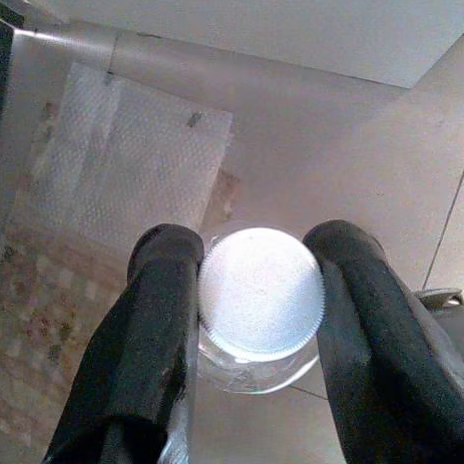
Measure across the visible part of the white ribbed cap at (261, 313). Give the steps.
Real size ≈ 2.8 cm
Endpoints: (261, 227), (261, 361)
Size in pixels = 361 − 227 = 134 px
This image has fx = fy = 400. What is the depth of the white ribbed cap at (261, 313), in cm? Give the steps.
Depth = focal length × real size ÷ size in pixels = 400 × 2.8 ÷ 134 = 8.4 cm
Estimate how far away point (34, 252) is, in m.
0.77
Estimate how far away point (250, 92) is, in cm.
66.0
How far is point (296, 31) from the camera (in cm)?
48.8
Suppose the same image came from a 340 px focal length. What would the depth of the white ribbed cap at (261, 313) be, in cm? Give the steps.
Depth = focal length × real size ÷ size in pixels = 340 × 2.8 ÷ 134 = 7.1 cm
